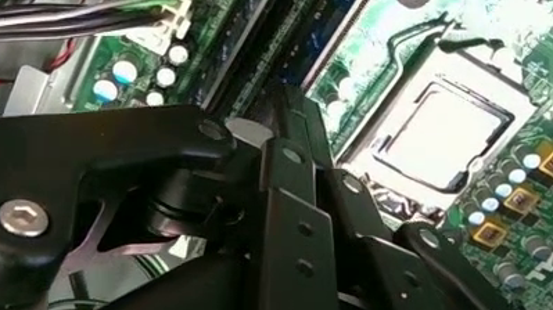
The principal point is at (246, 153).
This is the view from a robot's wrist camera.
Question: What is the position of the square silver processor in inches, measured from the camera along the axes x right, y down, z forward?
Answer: (2.7, -0.4, 7.5)

